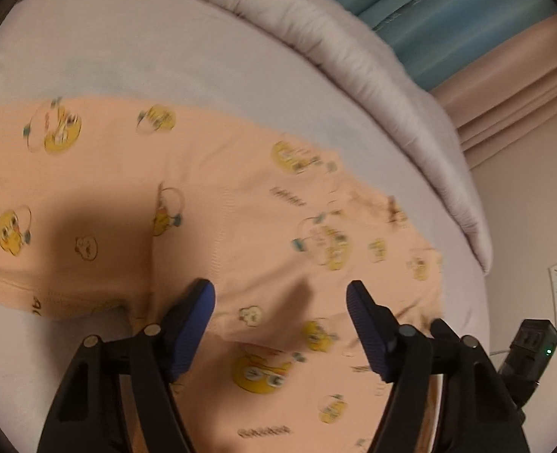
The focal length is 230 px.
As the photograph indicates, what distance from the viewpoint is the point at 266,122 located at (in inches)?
6.97

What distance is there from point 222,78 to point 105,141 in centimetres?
11.6

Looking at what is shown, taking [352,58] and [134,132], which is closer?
[134,132]

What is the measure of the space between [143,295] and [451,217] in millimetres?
554

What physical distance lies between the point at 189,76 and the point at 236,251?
14.4 centimetres

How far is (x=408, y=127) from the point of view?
0.294 metres

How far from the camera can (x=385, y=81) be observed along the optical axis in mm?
271

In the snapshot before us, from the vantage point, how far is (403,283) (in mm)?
201

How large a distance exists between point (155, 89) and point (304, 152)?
12.6 cm

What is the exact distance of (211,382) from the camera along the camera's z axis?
90mm

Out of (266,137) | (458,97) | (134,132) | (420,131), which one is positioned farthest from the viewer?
(458,97)

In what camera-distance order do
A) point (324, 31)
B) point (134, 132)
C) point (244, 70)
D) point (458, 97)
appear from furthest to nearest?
point (458, 97) > point (324, 31) > point (244, 70) > point (134, 132)

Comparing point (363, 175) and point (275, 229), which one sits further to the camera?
point (363, 175)

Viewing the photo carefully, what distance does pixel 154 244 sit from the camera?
99mm

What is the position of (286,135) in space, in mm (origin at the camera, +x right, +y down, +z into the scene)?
(6, -73, 178)

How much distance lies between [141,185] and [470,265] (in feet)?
2.151

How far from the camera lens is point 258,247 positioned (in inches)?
5.11

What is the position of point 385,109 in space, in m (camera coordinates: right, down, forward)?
(0.153, -0.170, 0.283)

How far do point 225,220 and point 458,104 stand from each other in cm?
122.9

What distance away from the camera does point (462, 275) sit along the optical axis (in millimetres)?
370

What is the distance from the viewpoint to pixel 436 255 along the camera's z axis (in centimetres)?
27.3

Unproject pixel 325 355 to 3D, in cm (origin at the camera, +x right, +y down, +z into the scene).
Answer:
(2.8, 8.0, 12.8)

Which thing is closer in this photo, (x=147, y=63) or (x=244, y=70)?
(x=147, y=63)
